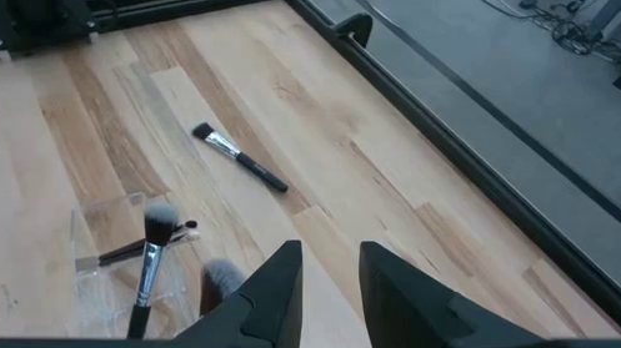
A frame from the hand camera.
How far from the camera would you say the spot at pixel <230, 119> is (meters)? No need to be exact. Maybe 0.48 meters.
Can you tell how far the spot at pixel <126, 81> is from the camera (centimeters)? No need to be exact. It's roughly 48 centimeters from the lens.
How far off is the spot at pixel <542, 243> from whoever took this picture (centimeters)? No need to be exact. 44 centimeters.
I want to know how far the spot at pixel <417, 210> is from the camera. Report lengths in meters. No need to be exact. About 0.44 meters.
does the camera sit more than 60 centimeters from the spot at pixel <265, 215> no
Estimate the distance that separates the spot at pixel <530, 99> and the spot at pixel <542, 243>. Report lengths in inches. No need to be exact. Around 81 inches.
